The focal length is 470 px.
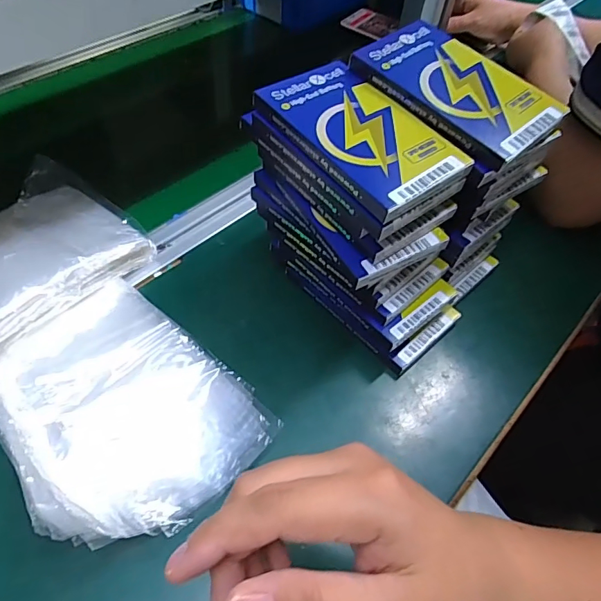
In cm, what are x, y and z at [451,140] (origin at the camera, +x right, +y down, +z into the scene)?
(9.8, -10.4, 30.7)

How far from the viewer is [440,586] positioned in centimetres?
17.3

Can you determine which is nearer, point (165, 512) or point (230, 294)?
point (165, 512)

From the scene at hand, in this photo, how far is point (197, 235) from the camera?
446mm

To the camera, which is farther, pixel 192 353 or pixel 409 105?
pixel 192 353

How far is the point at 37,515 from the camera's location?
10.78 inches

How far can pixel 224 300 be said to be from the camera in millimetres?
406

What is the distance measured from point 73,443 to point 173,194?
263mm

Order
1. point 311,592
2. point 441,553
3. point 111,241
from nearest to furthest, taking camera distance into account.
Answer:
point 311,592 < point 441,553 < point 111,241

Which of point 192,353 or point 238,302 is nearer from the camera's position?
point 192,353

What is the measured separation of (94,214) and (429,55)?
11.66 inches

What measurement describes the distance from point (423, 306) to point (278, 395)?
0.131 meters

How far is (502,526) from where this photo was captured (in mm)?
226

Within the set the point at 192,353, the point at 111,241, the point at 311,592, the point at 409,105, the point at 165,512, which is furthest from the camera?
the point at 111,241

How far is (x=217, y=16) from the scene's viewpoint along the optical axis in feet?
2.332

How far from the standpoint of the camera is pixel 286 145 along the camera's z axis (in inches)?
12.49

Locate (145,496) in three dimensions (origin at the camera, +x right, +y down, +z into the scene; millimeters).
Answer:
(-95, 120, 290)

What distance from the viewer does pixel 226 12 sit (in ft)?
2.351

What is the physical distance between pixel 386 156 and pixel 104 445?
0.846 feet

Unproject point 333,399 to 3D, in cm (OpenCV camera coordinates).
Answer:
(2.5, 7.5, 35.5)

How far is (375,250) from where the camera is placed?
303mm

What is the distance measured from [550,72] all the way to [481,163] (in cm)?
36.1

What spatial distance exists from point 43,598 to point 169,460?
9.8cm
